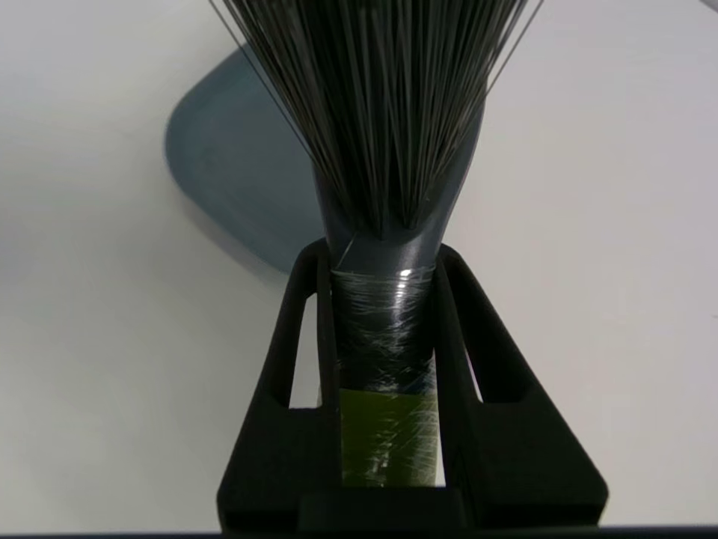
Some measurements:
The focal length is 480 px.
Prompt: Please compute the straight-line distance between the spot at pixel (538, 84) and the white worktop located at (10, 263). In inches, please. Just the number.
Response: 13.1

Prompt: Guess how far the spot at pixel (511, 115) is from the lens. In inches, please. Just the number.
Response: 12.4

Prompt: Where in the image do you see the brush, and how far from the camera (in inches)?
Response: (388, 337), 4.2 inches

